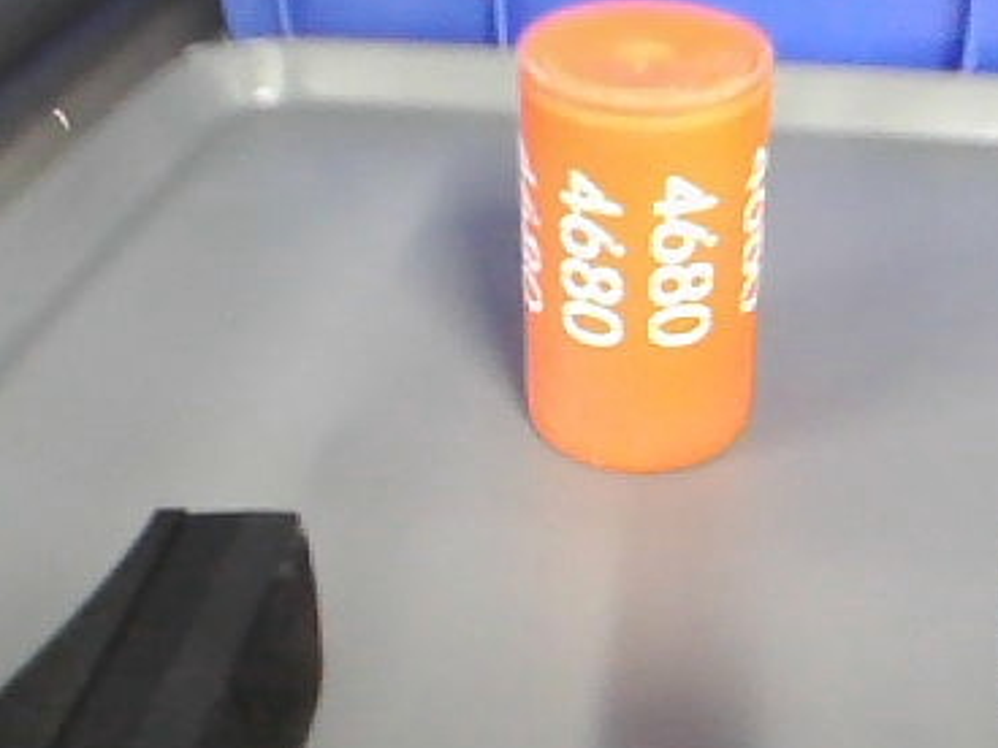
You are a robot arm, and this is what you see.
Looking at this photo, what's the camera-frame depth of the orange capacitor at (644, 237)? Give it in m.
0.234
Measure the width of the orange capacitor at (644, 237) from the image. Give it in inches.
1.8
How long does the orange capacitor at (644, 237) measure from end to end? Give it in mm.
91
